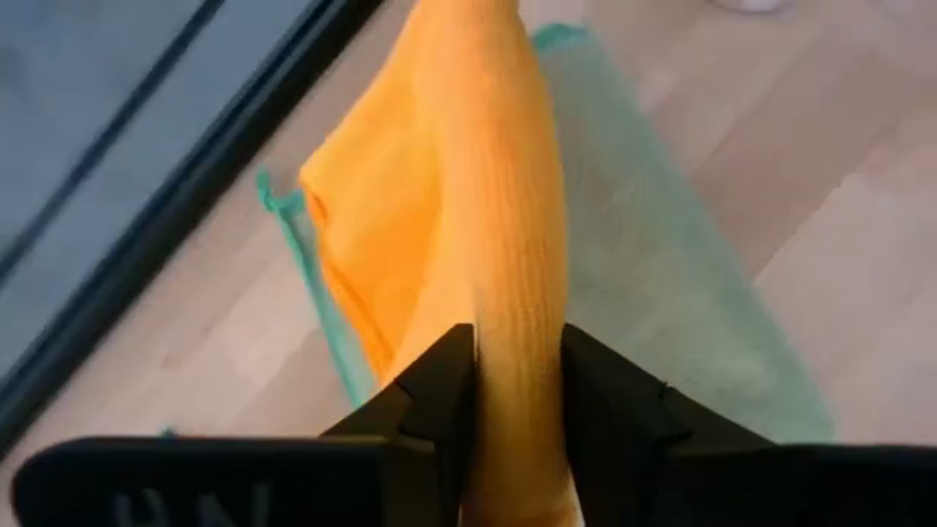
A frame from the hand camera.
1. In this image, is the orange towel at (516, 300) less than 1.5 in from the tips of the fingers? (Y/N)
Y
